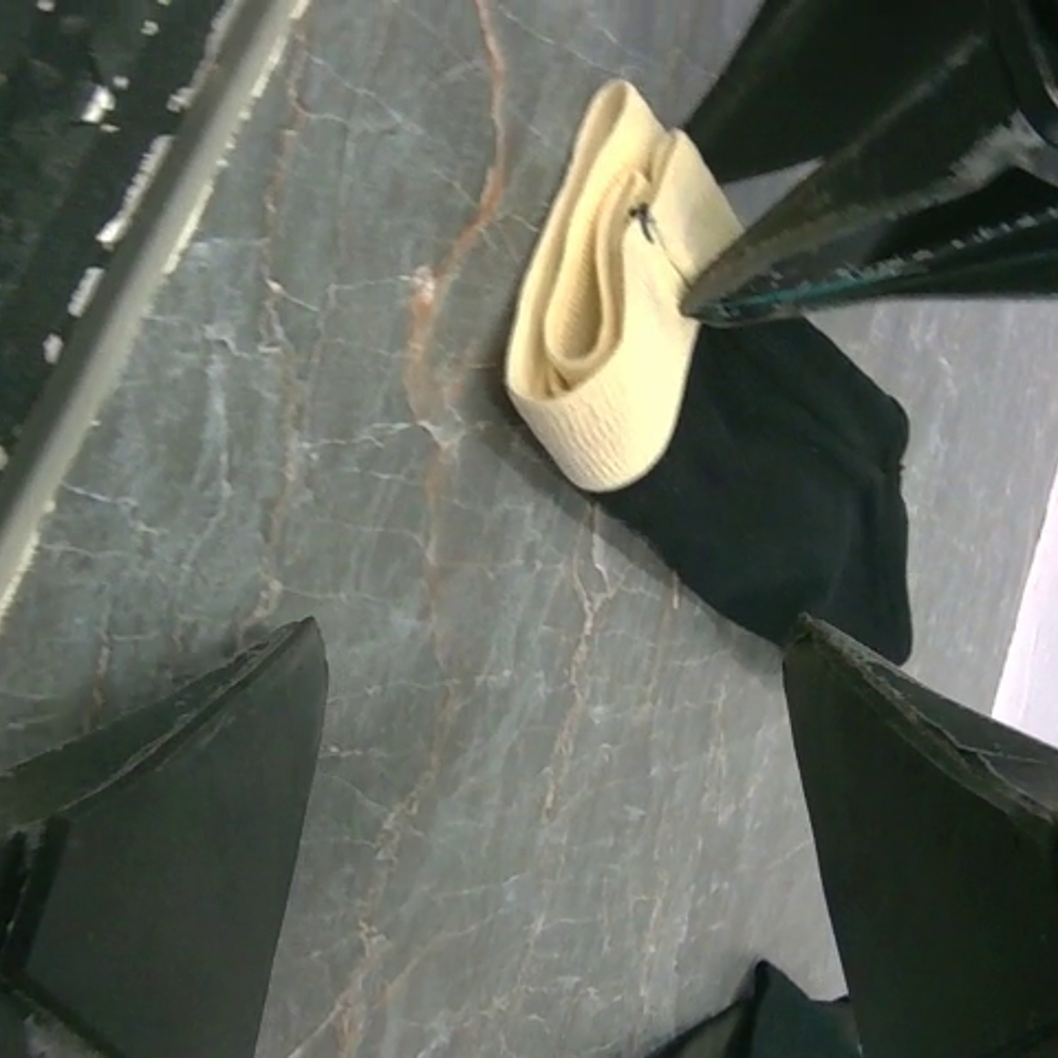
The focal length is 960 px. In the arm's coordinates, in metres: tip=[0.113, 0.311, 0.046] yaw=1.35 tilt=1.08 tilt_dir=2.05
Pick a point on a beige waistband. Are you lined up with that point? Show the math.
Beige waistband: pixel (642, 221)
Going straight down, the gripper lands at: (377, 590)
Error right in the image ≈ 0.055 m
Error up in the image ≈ 0.064 m
Image right, in the arm's axes = (cos(yaw), sin(yaw)) = (cos(1.35), sin(1.35)) = (0.219, 0.976)
Image up, in the arm's axes = (-sin(yaw), cos(yaw)) = (-0.976, 0.219)
Move = error right × image right + error up × image up = 0.055 × (0.219, 0.976) + 0.064 × (-0.976, 0.219) = (-0.050, 0.068) m
New position = tip + move = (0.113, 0.311) + (-0.050, 0.068) = (0.063, 0.379) m
Distance to move = √((-0.050)² + 0.068²) = 0.084 m
Lined up (within 0.02 m)? 0.084 ≥ 0.02, so no
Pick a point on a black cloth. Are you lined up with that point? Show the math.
Black cloth: pixel (765, 508)
Going straight down, the gripper lands at: (377, 590)
Error right in the image ≈ 0.104 m
Error up in the image ≈ -0.003 m
Image right, in the arm's axes = (cos(yaw), sin(yaw)) = (cos(1.35), sin(1.35)) = (0.219, 0.976)
Image up, in the arm's axes = (-sin(yaw), cos(yaw)) = (-0.976, 0.219)
Move = error right × image right + error up × image up = 0.104 × (0.219, 0.976) + (-0.003) × (-0.976, 0.219) = (0.026, 0.101) m
New position = tip + move = (0.113, 0.311) + (0.026, 0.101) = (0.139, 0.412) m
Distance to move = √(0.026² + 0.101²) = 0.104 m
Lined up (within 0.02 m)? 0.104 ≥ 0.02, so no
